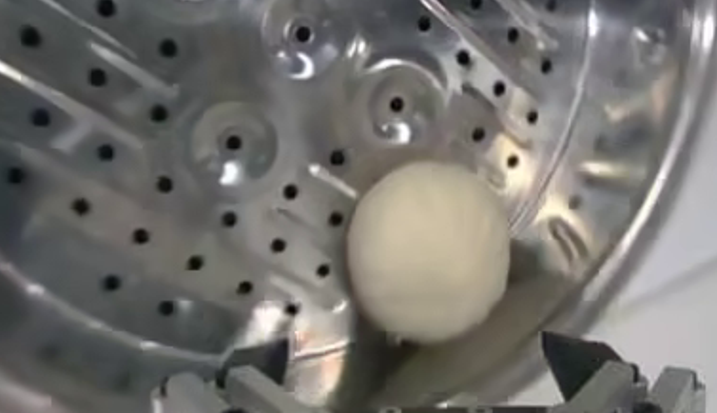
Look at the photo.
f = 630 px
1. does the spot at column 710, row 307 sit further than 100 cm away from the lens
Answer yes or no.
no
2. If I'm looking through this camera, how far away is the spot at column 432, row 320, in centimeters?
26.0
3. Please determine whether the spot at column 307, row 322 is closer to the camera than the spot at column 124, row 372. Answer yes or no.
no
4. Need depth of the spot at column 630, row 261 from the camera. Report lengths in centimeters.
25.1
